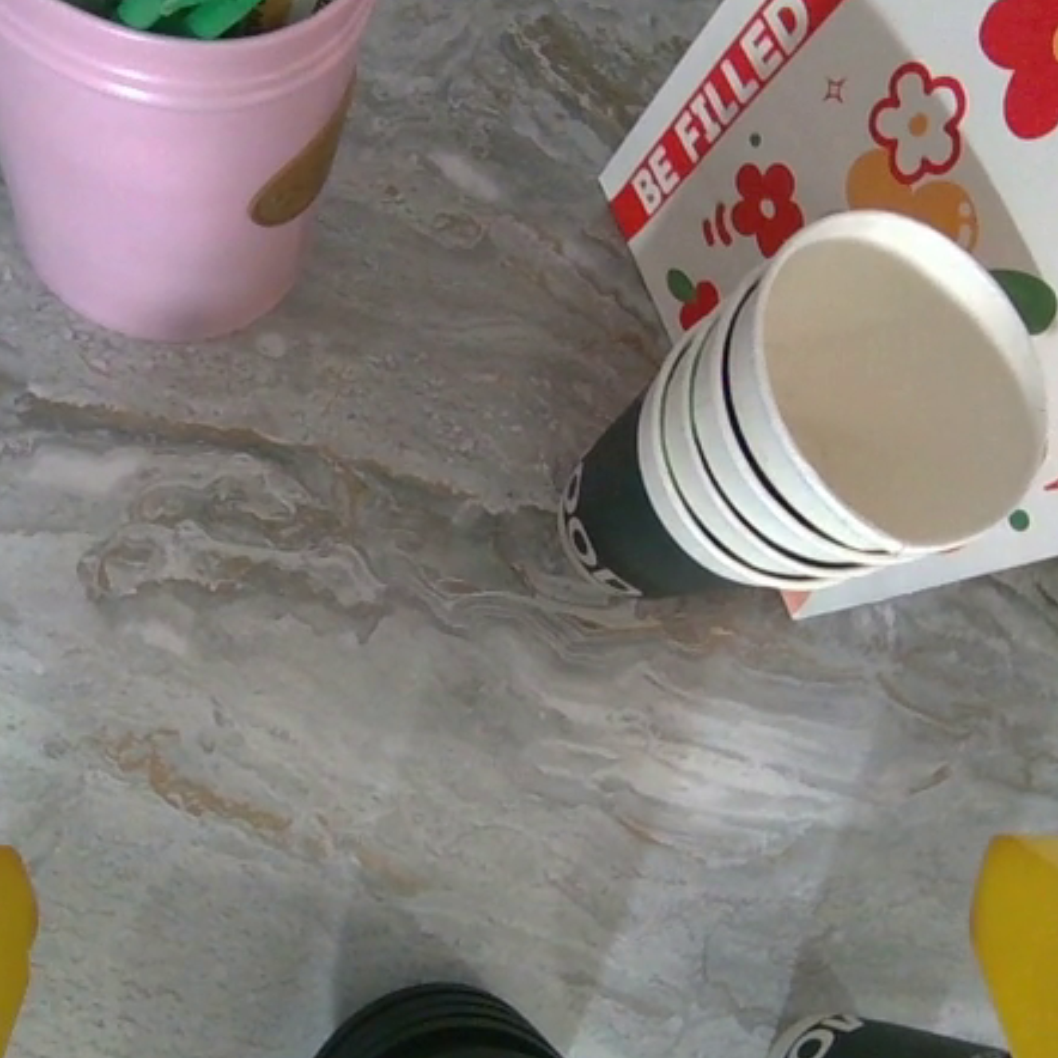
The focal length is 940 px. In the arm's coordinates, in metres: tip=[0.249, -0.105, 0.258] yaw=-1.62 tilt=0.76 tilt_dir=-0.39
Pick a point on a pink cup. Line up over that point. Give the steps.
Pink cup: at (166, 161)
Where the gripper would land: (277, 820)
Gap right in the image ~ -0.047 m
Gap up in the image ~ 0.165 m
Image right, in the arm's axes = (cos(yaw), sin(yaw)) = (cos(-1.62), sin(-1.62)) = (-0.049, -0.999)
Image up, in the arm's axes = (-sin(yaw), cos(yaw)) = (0.999, -0.049)
Move = gap right * image right + gap up * image up = -0.047 * (-0.049, -0.999) + 0.165 * (0.999, -0.049) = (0.167, 0.039) m
Goal = tip + move = (0.249, -0.105) + (0.167, 0.039) = (0.416, -0.066) m
Distance to move = sqrt(0.167**2 + 0.039**2) = 0.171 m
Lined up before moving (within 0.02 m)? 0.171 >= 0.02, so no
